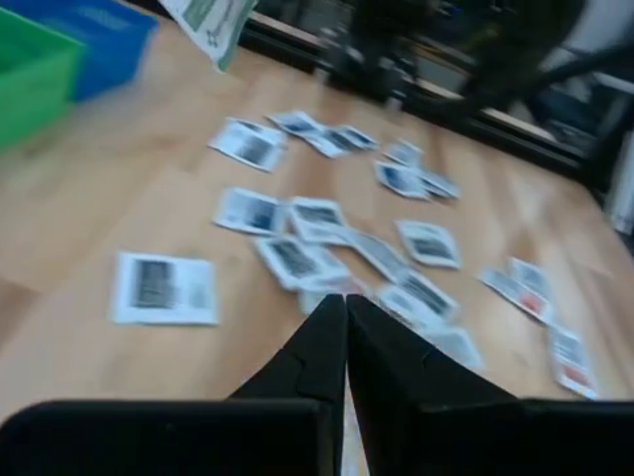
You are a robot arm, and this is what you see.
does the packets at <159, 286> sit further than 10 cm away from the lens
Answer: yes
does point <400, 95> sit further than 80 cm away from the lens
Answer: no
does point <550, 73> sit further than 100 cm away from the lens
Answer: no
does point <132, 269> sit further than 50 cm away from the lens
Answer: no
